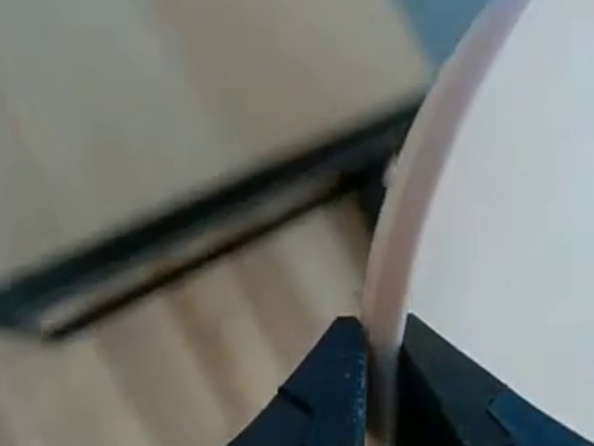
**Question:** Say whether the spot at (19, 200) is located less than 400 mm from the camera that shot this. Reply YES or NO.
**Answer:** YES

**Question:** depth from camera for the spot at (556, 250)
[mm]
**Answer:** 132 mm

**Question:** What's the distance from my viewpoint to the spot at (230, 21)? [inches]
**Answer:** 9.8 in

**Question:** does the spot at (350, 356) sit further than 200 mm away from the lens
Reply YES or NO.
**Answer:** NO

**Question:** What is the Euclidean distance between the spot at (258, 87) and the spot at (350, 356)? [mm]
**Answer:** 179 mm

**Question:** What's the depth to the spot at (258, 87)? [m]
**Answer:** 0.247 m

